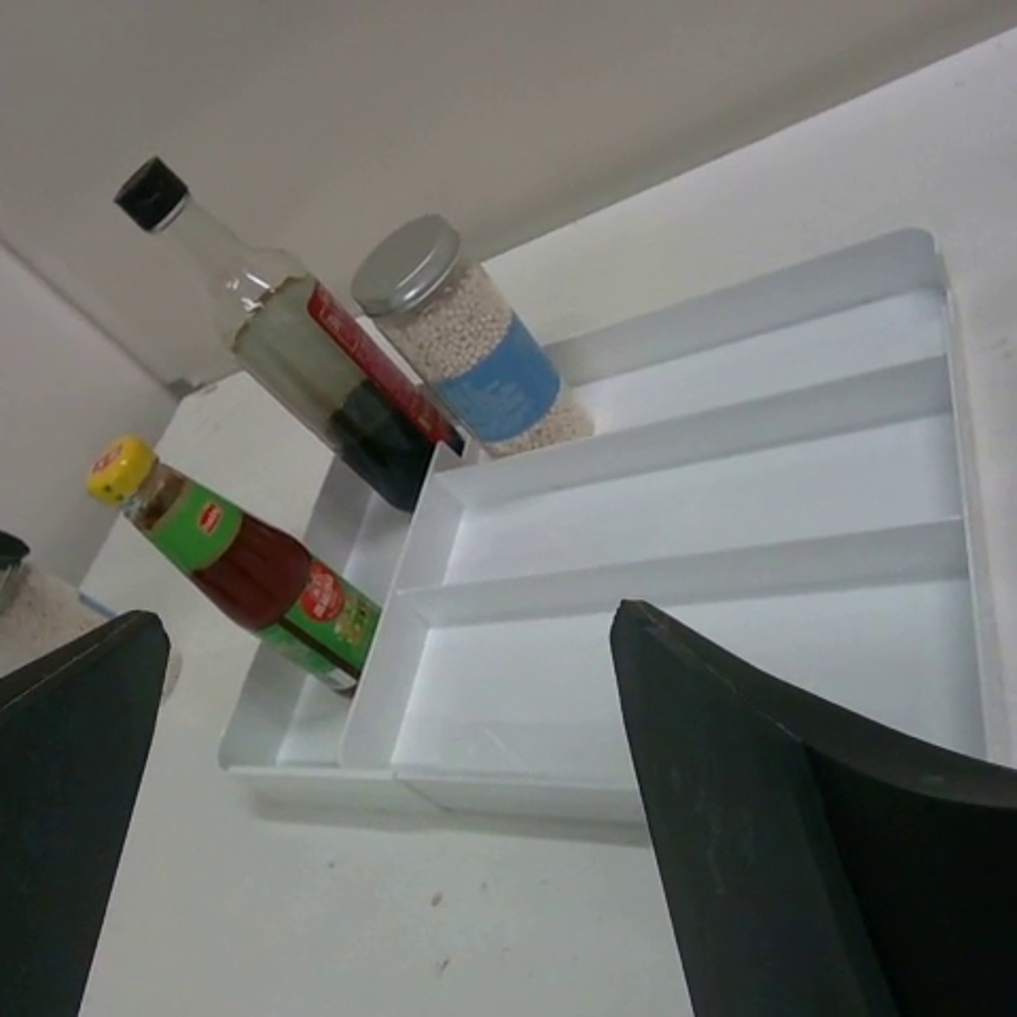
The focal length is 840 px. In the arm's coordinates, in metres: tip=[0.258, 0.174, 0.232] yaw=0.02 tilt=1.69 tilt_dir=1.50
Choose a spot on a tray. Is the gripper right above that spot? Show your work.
Tray: at (765, 482)
Going straight down, the gripper lands at: (809, 971)
Gap right in the image ≈ 0.054 m (measured in the arm's xy plane; from this camera angle, the point appears left of the landing spot)
Gap up in the image ≈ 0.196 m
Image right, in the arm's axes = (cos(yaw), sin(yaw)) = (cos(0.02), sin(0.02)) = (1.000, 0.020)
Image up, in the arm's axes = (-sin(yaw), cos(yaw)) = (-0.020, 1.000)
Move = gap right · image right + gap up · image up = 0.054 · (1.000, 0.020) + 0.196 · (-0.020, 1.000) = (0.050, 0.197) m
Goal = tip + move = (0.258, 0.174) + (0.050, 0.197) = (0.308, 0.371) m
Length of the move = √(0.050² + 0.197²) = 0.203 m
Lined up (within 0.02 m)? 0.203 ≥ 0.02, so no
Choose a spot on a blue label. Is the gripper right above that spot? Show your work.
Blue label: at (503, 397)
Going straight down, the gripper lands at: (809, 971)
Gap right in the image ≈ -0.035 m
Gap up in the image ≈ 0.260 m
Image right, in the arm's axes = (cos(yaw), sin(yaw)) = (cos(0.02), sin(0.02)) = (1.000, 0.020)
Image up, in the arm's axes = (-sin(yaw), cos(yaw)) = (-0.020, 1.000)
Move = gap right · image right + gap up · image up = -0.035 · (1.000, 0.020) + 0.260 · (-0.020, 1.000) = (-0.040, 0.259) m
Goal = tip + move = (0.258, 0.174) + (-0.040, 0.259) = (0.218, 0.433) m
Length of the move = √((-0.040)² + 0.259²) = 0.262 m
Lined up (within 0.02 m)? 0.262 ≥ 0.02, so no
